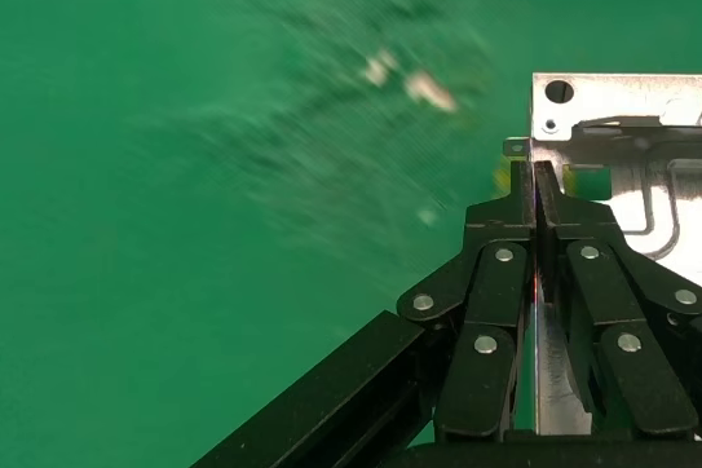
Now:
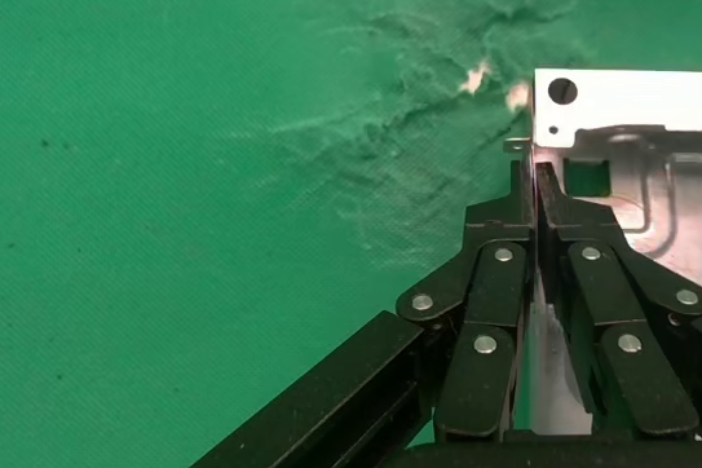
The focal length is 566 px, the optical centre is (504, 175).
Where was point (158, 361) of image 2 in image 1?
[68, 336]
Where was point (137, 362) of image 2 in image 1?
[47, 338]
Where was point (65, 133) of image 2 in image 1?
out of view
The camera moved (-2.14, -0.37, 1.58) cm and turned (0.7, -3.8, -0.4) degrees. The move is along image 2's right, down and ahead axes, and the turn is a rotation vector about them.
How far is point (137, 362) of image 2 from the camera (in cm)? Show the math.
Same point in image 1: (47, 338)
Lens distortion: small
Without the rotation = (47, 338) rotated by (-0.7, 3.8, 0.4) degrees = (103, 334)
Parallax in x = 103 - 137 = -34 px
Pixels from centre = 103 - 504 = -401 px
Depth = (focal length * move right - pixels from centre * move ahead) / parallax = (566 * (-2.14) - (-401) * 1.58) / (-34) = (-1211.24 - (-633.58)) / (-34) = -577.66 / (-34) = 17.0 cm
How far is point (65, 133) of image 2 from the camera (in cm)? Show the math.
Same point in image 1: out of view, so can't triangulate
Depth by eye ~ 16.9 cm
